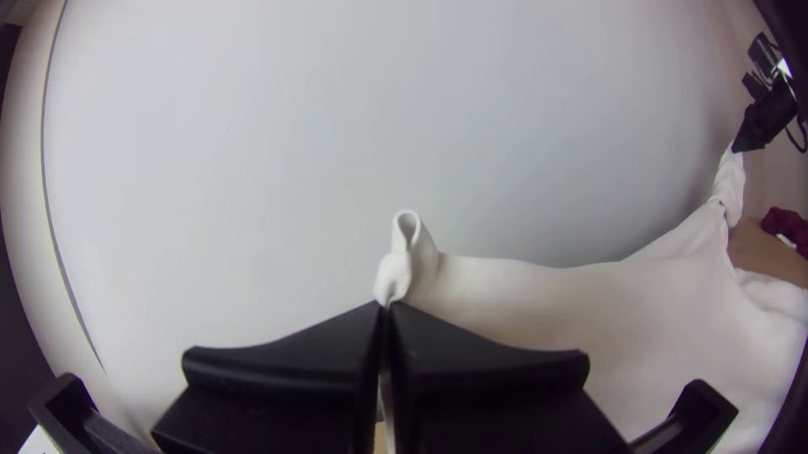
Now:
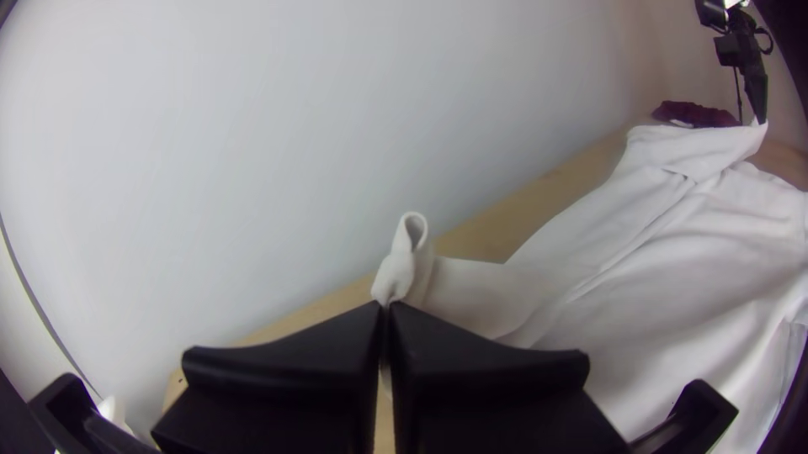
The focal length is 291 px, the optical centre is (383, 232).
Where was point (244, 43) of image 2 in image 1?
[319, 69]
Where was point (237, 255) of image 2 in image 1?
[277, 327]
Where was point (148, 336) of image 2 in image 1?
[169, 365]
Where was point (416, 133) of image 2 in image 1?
[525, 226]
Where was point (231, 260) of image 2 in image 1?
[269, 330]
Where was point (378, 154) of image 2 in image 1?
[473, 248]
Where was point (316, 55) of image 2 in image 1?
[412, 101]
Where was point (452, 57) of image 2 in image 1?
[582, 129]
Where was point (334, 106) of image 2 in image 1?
[428, 176]
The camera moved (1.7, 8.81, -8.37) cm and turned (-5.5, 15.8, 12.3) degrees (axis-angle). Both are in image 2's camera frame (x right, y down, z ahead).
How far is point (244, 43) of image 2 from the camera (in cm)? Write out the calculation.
In image 1: (319, 69)
Lens distortion: too large to triangulate
Depth by eye ≈ 30.1 cm
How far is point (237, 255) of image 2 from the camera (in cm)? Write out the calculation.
In image 1: (277, 327)
Lens distortion: too large to triangulate
Depth by eye ≈ 37.3 cm
